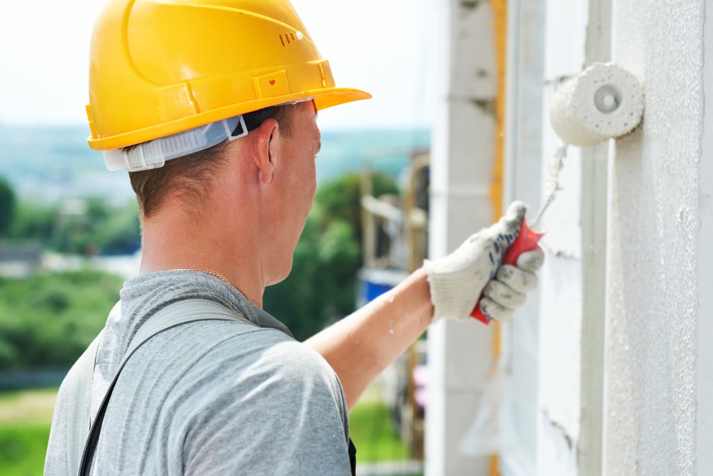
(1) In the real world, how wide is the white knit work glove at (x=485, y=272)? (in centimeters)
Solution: It measures about 10.8 cm.
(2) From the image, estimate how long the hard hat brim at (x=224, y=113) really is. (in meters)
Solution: around 0.276 m
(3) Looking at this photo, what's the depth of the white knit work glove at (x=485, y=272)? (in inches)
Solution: Close to 52.6 in.
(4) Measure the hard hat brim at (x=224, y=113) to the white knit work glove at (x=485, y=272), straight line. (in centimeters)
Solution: Estimated: 46.5 cm.
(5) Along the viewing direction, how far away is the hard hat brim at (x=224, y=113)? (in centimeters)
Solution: The depth is 101.1 cm.
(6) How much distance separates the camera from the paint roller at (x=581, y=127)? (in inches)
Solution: Around 42.9 in.
